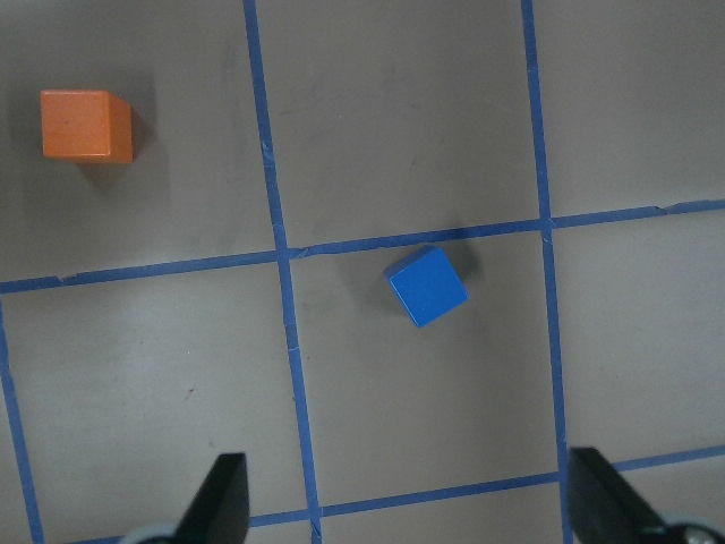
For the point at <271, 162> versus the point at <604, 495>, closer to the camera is the point at <604, 495>.
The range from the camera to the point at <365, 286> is 47 cm.
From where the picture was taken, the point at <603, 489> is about 12 cm away.
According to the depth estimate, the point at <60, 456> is 46 cm from the camera.
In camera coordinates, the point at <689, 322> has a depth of 50 cm.
